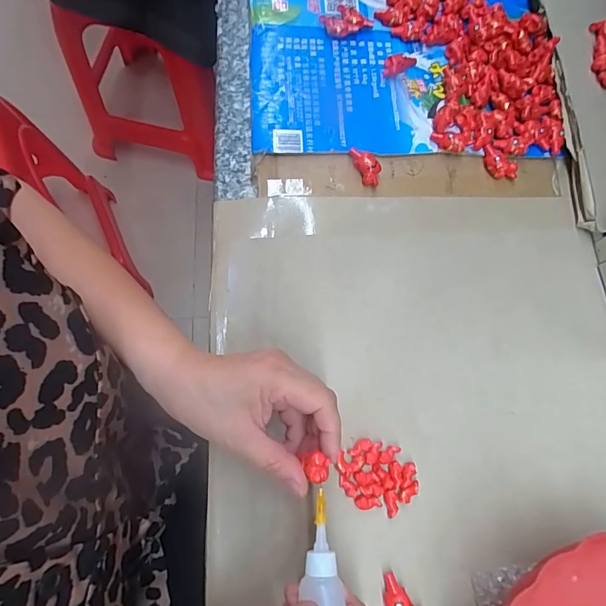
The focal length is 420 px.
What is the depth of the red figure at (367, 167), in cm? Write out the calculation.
Edges: (354, 148), (372, 187)
Physical span ~ 3.8 cm
Span in pixels = sqrt((372 - 354)**2 + (187 - 148)**2) = 43 px
Depth = focal length * physical span / span in pixels = 420 * 3.8 / 43 = 37.1 cm
